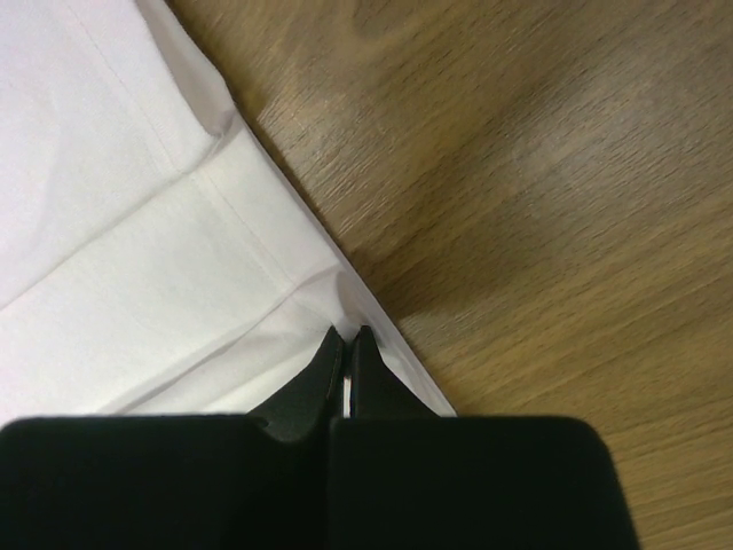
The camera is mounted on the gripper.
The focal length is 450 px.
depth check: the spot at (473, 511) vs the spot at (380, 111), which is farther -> the spot at (380, 111)
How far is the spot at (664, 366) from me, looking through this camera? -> 5.6 inches
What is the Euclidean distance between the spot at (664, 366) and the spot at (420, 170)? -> 4.0 inches
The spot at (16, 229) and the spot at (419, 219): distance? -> 5.6 inches
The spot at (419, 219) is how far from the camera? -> 5.1 inches
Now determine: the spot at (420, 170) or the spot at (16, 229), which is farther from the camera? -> the spot at (16, 229)
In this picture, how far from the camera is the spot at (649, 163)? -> 4.4 inches
